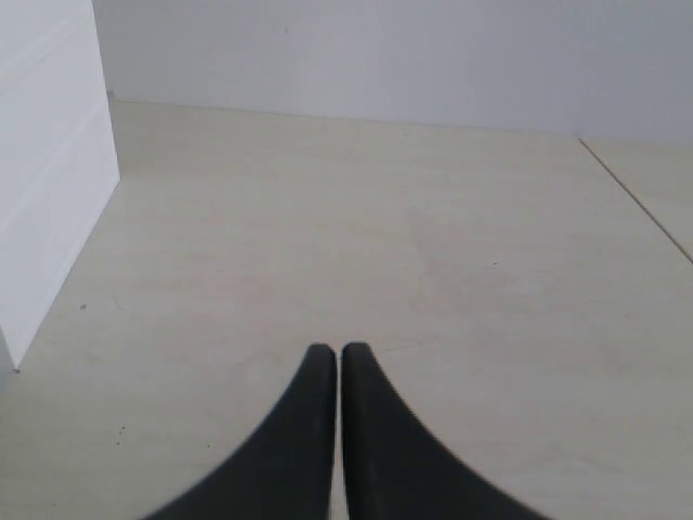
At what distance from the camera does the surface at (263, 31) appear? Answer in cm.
57
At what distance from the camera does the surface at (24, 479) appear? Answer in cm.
24
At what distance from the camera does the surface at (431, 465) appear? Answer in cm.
7
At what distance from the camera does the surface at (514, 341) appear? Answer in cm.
35
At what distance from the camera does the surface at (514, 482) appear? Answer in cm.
27
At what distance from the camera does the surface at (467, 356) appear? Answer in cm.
33
